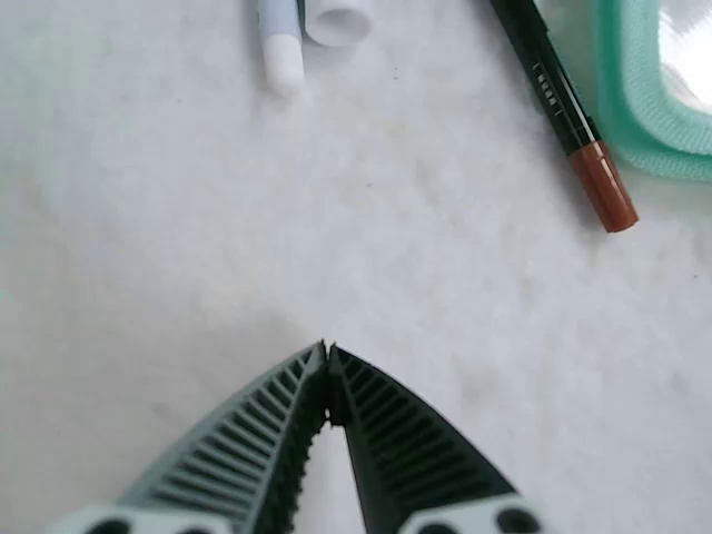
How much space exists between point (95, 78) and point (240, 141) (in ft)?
0.156

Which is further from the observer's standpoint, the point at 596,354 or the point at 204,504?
the point at 596,354

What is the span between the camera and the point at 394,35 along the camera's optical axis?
152 mm

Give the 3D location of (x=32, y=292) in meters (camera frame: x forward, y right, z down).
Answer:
(0.138, -0.089, 0.006)

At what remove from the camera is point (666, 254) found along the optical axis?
0.467 ft

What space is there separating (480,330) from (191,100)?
106 millimetres

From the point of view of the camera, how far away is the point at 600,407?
135 mm

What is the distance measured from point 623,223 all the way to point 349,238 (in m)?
0.074

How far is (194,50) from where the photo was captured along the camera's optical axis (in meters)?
0.150

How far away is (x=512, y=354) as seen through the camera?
137 millimetres

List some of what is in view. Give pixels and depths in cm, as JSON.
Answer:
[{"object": "black pen", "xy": [562, 106], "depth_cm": 13.8}]

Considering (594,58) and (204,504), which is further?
(594,58)

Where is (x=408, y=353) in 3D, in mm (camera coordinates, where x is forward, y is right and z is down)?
(137, 14, 23)

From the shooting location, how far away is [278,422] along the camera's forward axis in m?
0.095

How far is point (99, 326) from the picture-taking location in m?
0.137

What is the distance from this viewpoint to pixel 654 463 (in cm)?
13.3

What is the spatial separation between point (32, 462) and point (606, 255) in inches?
6.47
